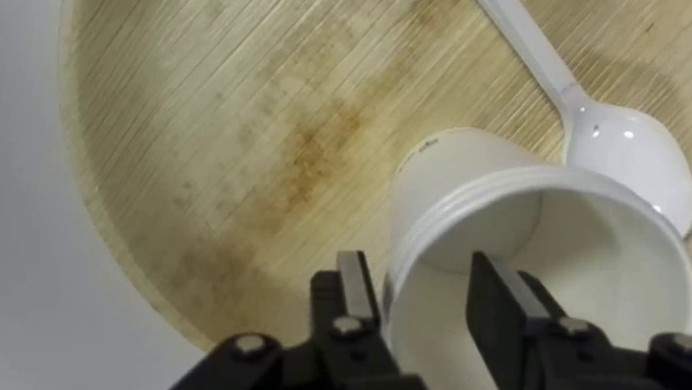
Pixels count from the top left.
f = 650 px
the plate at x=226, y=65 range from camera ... 24.7 cm
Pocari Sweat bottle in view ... false
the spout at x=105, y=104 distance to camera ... spout not found
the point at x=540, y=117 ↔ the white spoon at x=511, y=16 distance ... 4.2 cm
